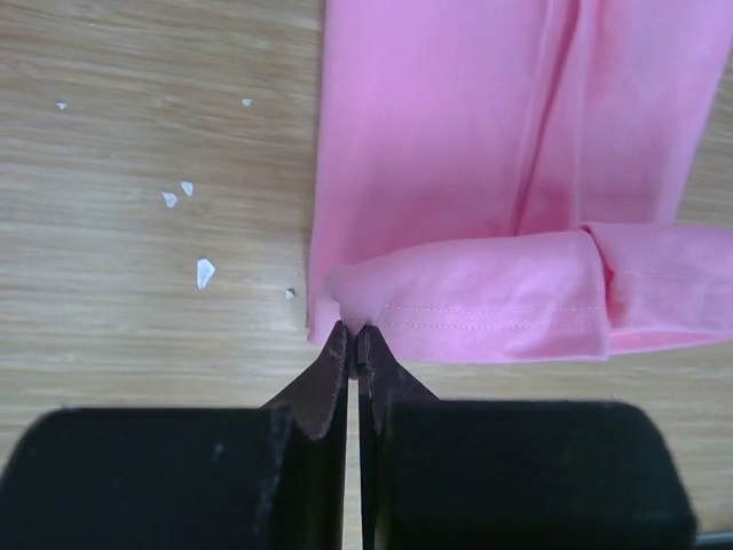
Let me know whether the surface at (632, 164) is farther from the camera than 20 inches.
no
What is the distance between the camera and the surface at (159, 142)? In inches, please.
Looks like 8.4 inches.
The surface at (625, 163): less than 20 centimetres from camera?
no
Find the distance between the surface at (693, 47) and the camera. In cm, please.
It's about 24.9 centimetres away.
